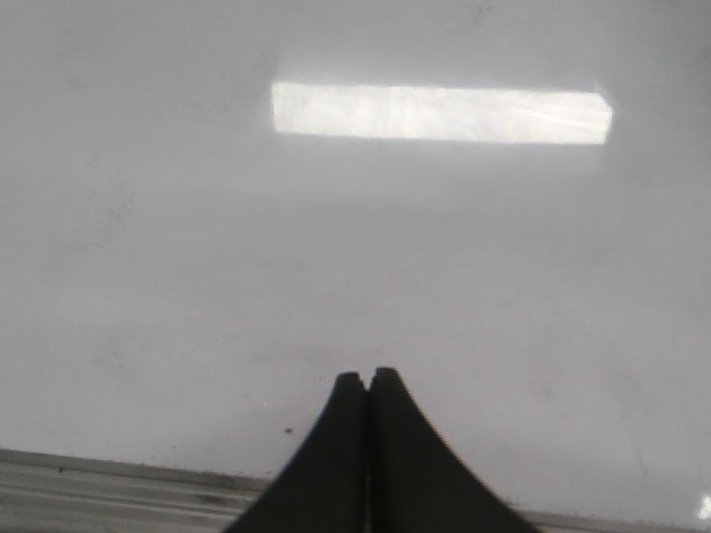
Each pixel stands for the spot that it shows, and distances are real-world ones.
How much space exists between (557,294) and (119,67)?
5.39 inches

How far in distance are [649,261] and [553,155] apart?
3.7 cm

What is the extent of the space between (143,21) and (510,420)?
0.150 metres

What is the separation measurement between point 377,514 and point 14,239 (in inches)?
4.88

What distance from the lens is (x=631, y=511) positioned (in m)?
0.138

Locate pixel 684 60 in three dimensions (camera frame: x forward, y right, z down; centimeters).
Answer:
(15.8, 9.1, -5.7)

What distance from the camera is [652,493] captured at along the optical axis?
0.451 ft

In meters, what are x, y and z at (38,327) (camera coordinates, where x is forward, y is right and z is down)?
(0.154, -0.083, 0.016)

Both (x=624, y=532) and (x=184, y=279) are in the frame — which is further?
(x=184, y=279)

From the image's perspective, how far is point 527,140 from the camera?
0.514 ft

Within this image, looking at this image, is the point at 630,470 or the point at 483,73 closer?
the point at 630,470

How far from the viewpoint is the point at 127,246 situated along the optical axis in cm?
15.7

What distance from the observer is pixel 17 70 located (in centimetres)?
16.8

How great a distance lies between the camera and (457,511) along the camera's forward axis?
0.068m

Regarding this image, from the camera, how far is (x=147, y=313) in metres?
0.153

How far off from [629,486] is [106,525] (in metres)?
0.125

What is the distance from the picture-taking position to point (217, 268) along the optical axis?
155 millimetres

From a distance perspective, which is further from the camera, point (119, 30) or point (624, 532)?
point (119, 30)

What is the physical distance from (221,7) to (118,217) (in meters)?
0.068

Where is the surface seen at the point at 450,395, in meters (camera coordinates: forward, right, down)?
(0.146, 0.024, 0.033)

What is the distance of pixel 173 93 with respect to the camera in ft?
0.540
